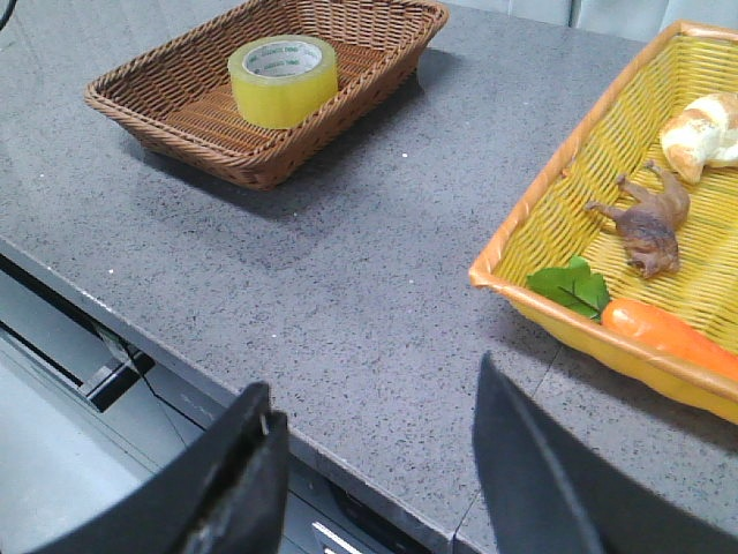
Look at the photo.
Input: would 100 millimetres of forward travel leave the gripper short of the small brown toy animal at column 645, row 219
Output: yes
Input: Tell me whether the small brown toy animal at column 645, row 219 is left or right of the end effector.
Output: right
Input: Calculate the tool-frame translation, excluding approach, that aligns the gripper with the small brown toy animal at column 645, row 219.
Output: 198 millimetres right, 45 millimetres down
